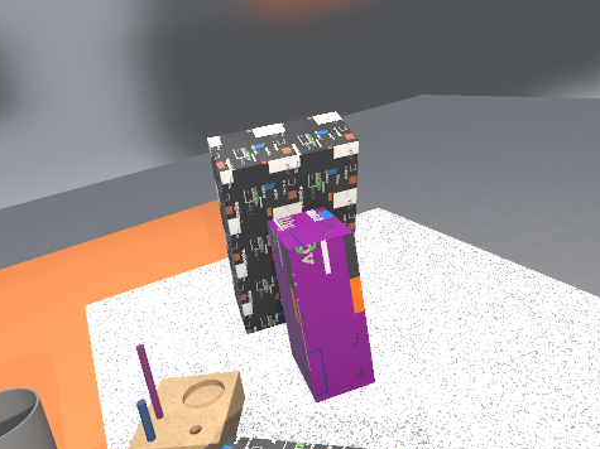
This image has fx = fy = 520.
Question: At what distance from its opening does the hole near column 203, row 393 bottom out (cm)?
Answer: 0.5

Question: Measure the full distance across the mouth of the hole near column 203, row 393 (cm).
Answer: 3.2

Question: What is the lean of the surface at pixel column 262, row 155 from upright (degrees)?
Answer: 66

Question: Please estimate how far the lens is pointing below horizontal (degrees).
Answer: 21

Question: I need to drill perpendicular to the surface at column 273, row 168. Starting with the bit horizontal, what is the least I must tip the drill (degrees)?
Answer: 22

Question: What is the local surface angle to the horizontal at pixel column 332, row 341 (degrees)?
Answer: 90

